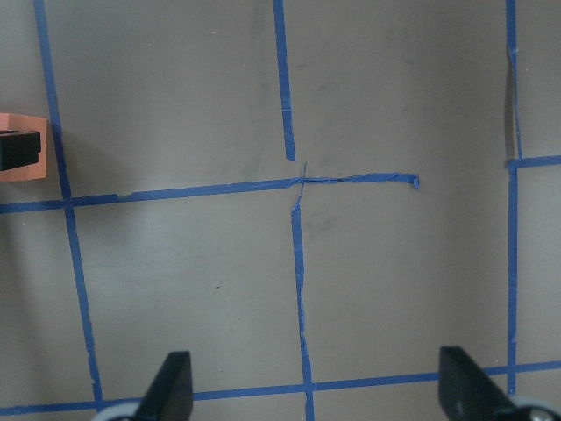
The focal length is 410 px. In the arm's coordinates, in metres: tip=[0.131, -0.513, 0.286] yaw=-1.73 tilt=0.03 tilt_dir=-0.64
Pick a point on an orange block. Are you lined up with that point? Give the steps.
Orange block: pixel (10, 122)
Where the gripper would land: (292, 243)
Offset right in the image ≈ -0.253 m
Offset up in the image ≈ 0.129 m
Image right, in the arm's axes = (cos(yaw), sin(yaw)) = (cos(-1.73), sin(-1.73)) = (-0.159, -0.987)
Image up, in the arm's axes = (-sin(yaw), cos(yaw)) = (0.987, -0.159)
Move = offset right · image right + offset up · image up = -0.253 · (-0.159, -0.987) + 0.129 · (0.987, -0.159) = (0.168, 0.229) m
Goal = tip + move = (0.131, -0.513) + (0.168, 0.229) = (0.299, -0.284) m
Distance to move = √(0.168² + 0.229²) = 0.284 m
Lined up (within 0.02 m)? 0.284 ≥ 0.02, so no
